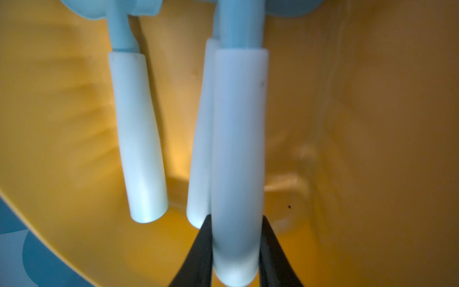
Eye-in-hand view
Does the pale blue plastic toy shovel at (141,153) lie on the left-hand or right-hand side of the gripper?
left
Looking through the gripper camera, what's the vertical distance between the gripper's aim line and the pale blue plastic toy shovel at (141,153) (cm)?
up by 3.7 cm
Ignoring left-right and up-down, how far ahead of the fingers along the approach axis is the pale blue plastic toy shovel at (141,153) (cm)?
1.7 cm
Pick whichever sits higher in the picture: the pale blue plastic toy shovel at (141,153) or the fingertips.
the pale blue plastic toy shovel at (141,153)
